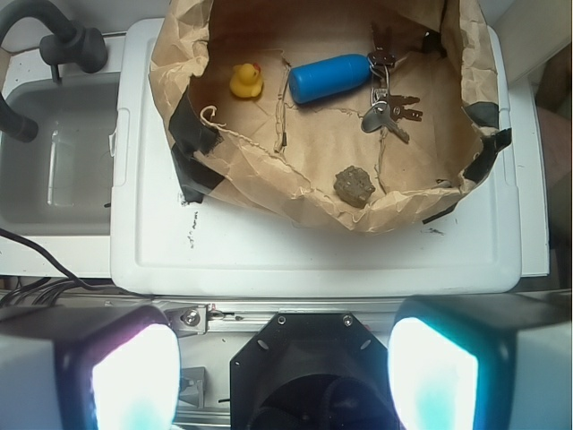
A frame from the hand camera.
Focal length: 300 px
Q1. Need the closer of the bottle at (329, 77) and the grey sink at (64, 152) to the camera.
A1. the bottle

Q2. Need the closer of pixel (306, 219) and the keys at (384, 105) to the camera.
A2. pixel (306, 219)

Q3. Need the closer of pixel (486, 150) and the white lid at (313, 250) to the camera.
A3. pixel (486, 150)

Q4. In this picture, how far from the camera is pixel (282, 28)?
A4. 0.30 m

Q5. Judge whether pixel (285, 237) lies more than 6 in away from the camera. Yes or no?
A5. yes

